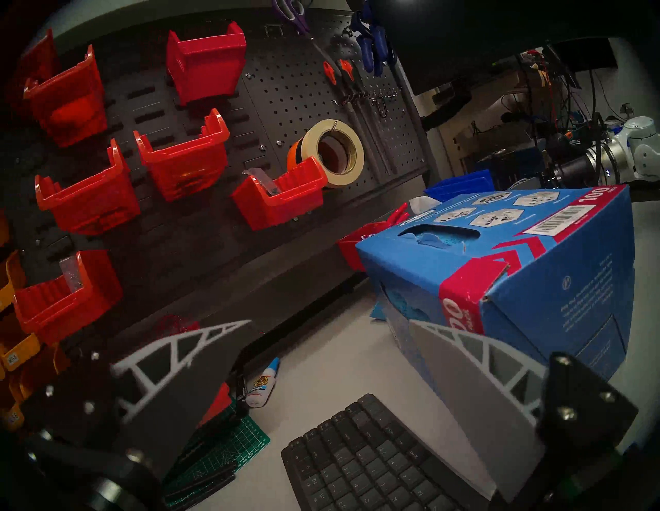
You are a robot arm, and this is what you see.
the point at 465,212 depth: 25.4 cm.
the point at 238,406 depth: 37.5 cm.
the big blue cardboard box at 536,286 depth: 12.5 cm.
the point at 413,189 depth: 71.6 cm.
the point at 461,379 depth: 7.5 cm.
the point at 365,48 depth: 54.8 cm.
